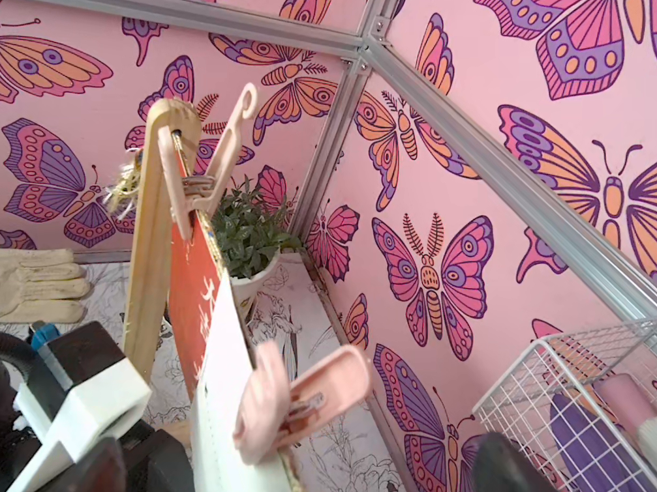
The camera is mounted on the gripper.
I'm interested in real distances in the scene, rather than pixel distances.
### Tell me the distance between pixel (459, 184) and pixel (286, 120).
About 324 mm.

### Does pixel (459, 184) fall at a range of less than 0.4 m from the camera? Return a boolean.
False

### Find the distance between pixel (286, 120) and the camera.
The depth is 748 mm.

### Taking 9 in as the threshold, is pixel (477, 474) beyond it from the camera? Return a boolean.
False

